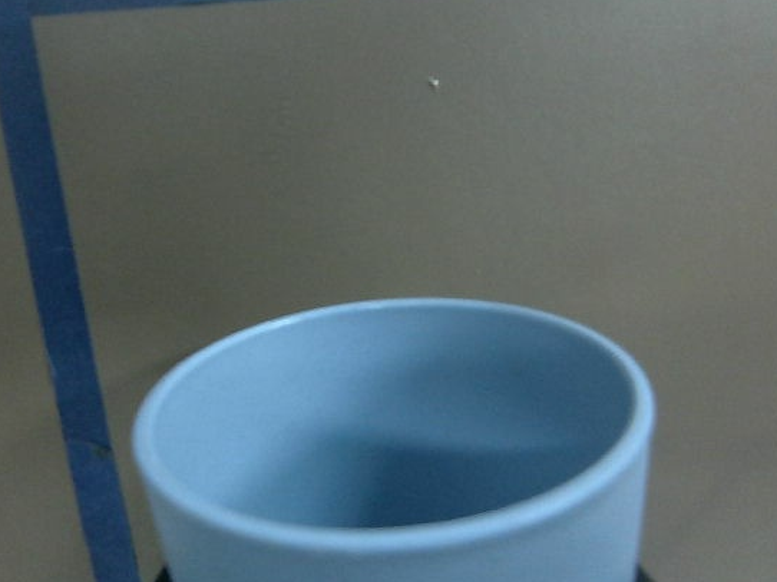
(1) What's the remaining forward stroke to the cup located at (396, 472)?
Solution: around 6 mm
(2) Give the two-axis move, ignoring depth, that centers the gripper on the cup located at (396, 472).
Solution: 2 mm to the right; 16 mm up
